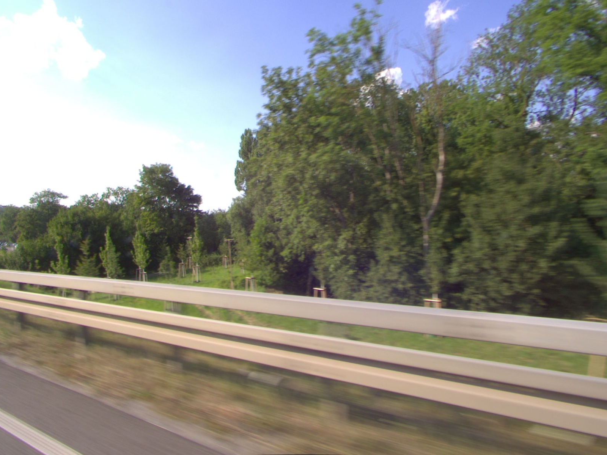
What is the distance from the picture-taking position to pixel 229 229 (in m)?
60.8

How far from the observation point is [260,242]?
3719 cm

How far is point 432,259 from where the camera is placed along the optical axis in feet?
66.8

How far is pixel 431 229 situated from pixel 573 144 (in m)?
16.9

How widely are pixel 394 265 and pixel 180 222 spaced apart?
45.5 metres

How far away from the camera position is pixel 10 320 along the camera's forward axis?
661 centimetres

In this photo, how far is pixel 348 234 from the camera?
2740cm

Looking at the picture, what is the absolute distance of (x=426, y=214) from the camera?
22.2 m

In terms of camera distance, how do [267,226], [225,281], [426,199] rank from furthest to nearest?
[267,226]
[225,281]
[426,199]

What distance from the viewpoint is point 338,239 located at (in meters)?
33.7

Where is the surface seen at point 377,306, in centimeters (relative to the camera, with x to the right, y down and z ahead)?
(442, 455, 2220)

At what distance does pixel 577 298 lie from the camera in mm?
17452

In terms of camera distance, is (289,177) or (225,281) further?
(225,281)

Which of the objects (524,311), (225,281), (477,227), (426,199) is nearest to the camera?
(524,311)

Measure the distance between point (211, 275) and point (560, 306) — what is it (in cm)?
3338

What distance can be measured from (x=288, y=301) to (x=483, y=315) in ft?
51.2

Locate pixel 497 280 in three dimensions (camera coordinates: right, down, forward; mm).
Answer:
(9262, 2414, 17828)

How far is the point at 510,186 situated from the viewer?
17.7 m

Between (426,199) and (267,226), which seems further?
(267,226)

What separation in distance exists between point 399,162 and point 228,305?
15.7m

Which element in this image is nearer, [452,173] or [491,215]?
[491,215]

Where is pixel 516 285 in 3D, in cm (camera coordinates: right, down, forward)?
(968, 253, 1705)

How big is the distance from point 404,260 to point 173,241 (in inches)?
1898
